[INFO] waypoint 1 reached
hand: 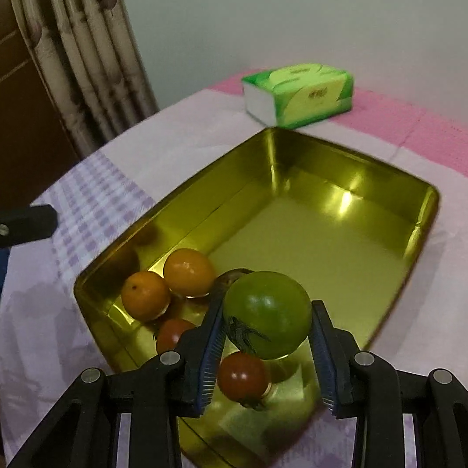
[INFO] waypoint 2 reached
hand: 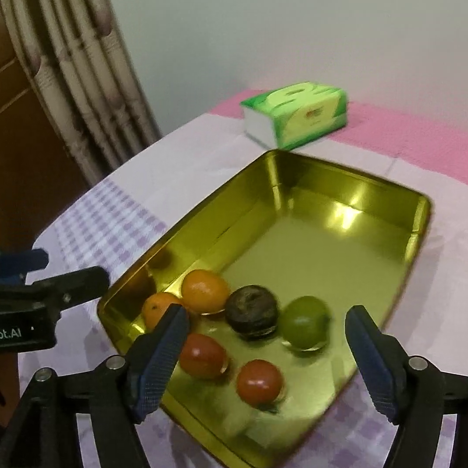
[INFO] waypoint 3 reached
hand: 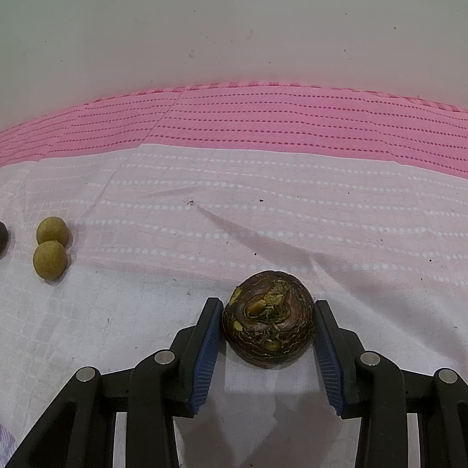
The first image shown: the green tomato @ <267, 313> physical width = 1.4 inches
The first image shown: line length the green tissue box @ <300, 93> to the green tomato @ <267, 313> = 11.7 inches
